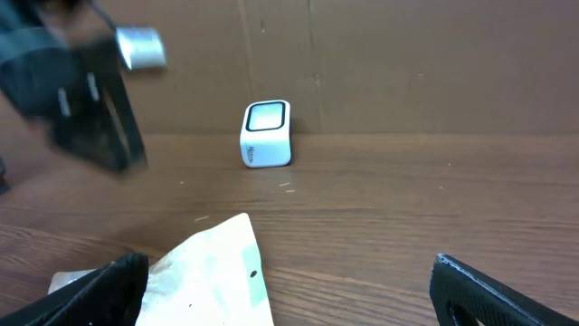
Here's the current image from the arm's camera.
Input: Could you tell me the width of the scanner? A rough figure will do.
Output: 92 millimeters
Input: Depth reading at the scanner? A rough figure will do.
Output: 518 millimeters
